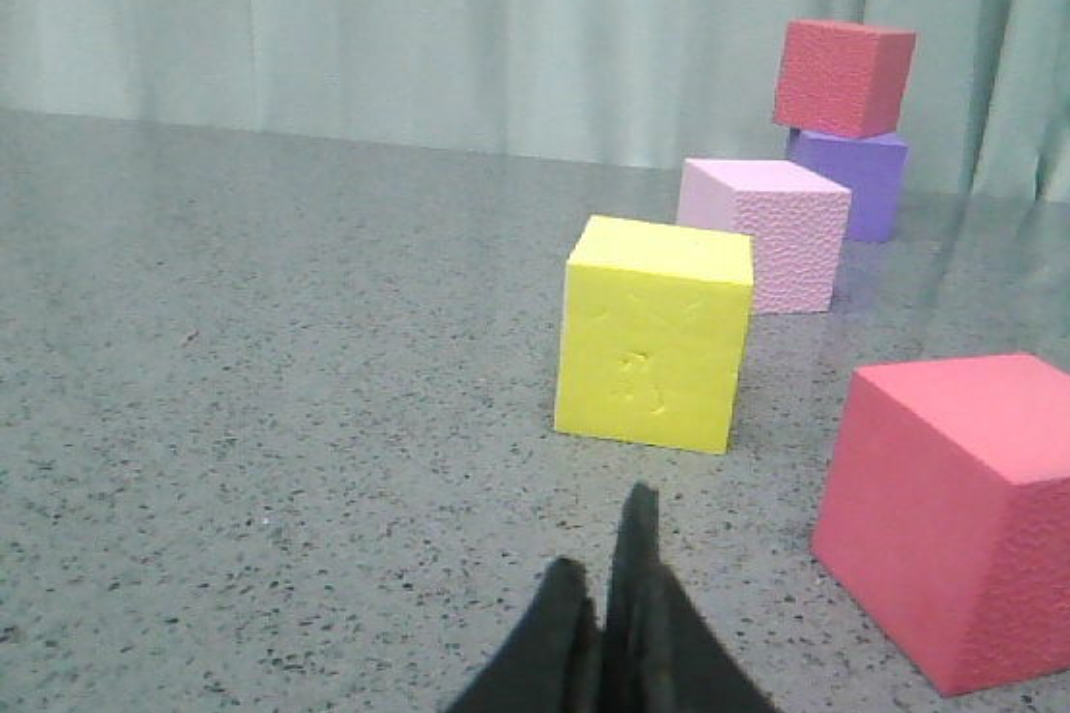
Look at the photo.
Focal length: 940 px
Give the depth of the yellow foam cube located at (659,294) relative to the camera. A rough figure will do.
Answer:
30 centimetres
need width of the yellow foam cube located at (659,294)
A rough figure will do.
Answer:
6 centimetres
